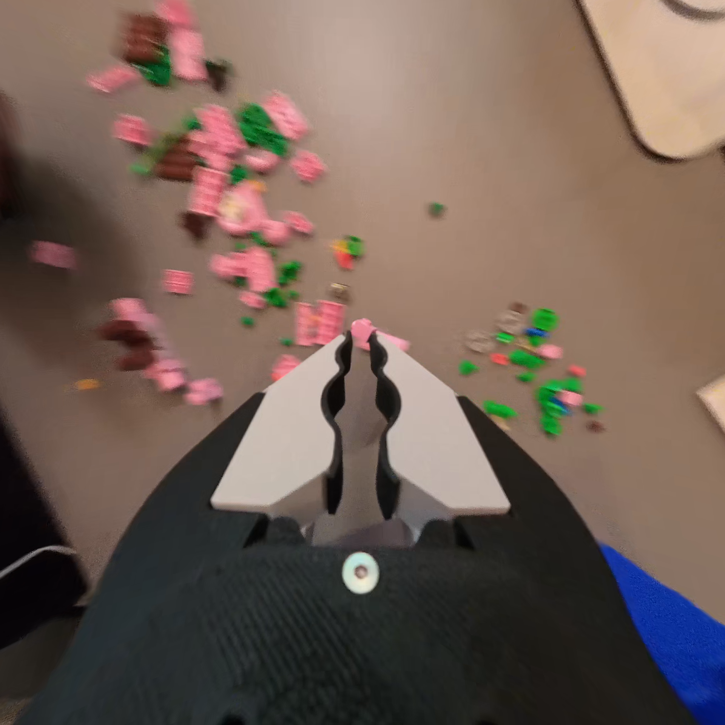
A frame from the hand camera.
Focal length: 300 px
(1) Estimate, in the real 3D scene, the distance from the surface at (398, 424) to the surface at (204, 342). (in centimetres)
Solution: approximately 20.9cm
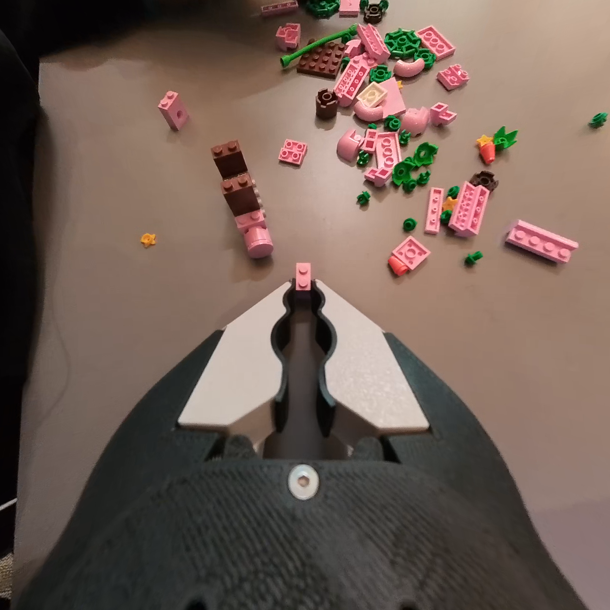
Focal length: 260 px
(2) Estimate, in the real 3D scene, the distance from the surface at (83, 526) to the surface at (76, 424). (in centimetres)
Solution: approximately 13.2cm
